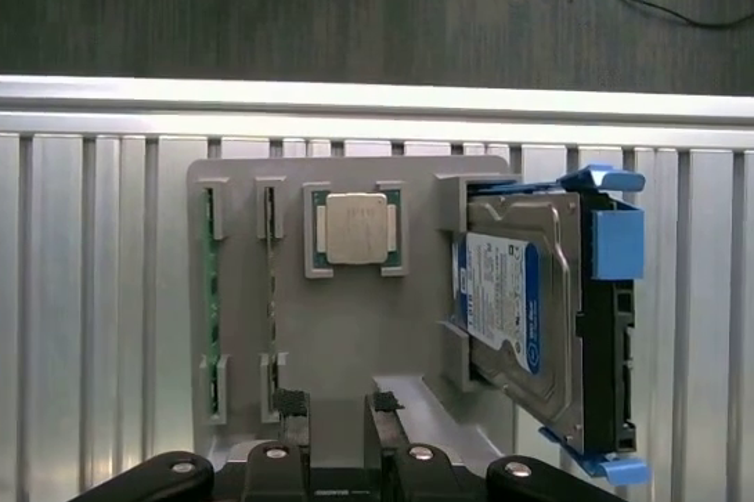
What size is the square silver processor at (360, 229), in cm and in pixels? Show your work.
Actual span ≈ 4.6 cm
Edge pixels: (320, 229), (394, 229)
Span in the image = 394 - 320 = 74 px
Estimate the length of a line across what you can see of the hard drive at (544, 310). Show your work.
Actual span ≈ 10.2 cm
Edge pixels: (539, 194), (550, 432)
Span in the image = √((550 - 539)² + (432 - 194)²) = 238 px
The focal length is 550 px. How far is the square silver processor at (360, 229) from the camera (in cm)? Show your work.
Distance from the camera = focal length · actual span / span in the image = 550 · 4.6 / 74 = 34.2 cm
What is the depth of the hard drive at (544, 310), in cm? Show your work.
Distance from the camera = focal length · actual span / span in the image = 550 · 10.2 / 238 = 23.6 cm
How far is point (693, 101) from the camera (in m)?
0.373
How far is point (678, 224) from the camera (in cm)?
37.4
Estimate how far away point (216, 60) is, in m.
1.189
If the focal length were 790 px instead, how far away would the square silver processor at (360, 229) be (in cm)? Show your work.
Distance from the camera = focal length · actual span / span in the image = 790 · 4.6 / 74 = 49.1 cm
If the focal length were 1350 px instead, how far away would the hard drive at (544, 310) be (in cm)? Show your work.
Distance from the camera = focal length · actual span / span in the image = 1350 · 10.2 / 238 = 57.9 cm
